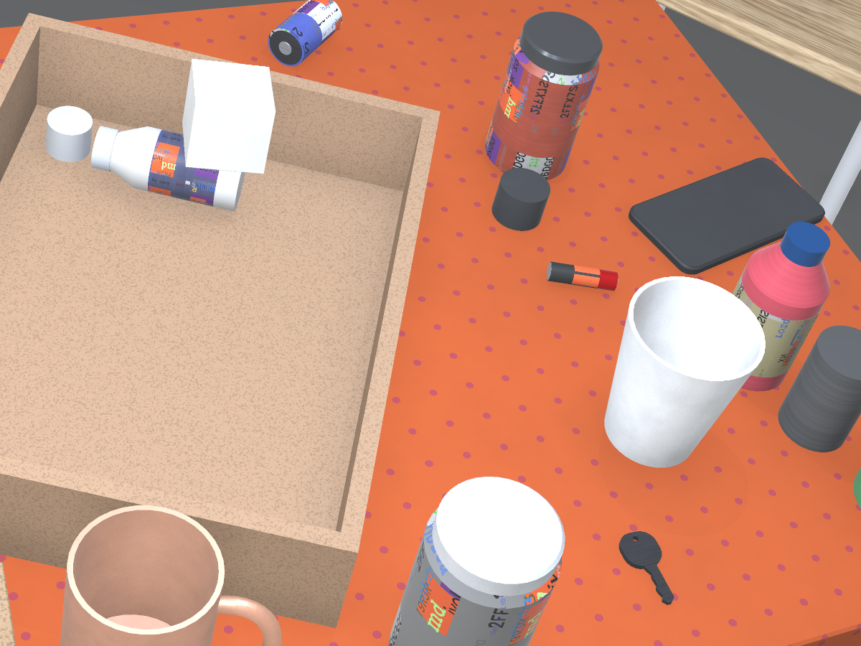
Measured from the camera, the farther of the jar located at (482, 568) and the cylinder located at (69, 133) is the cylinder.
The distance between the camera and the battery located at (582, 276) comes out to 1215 millimeters.
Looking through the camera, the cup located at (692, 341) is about 1124 millimeters away.
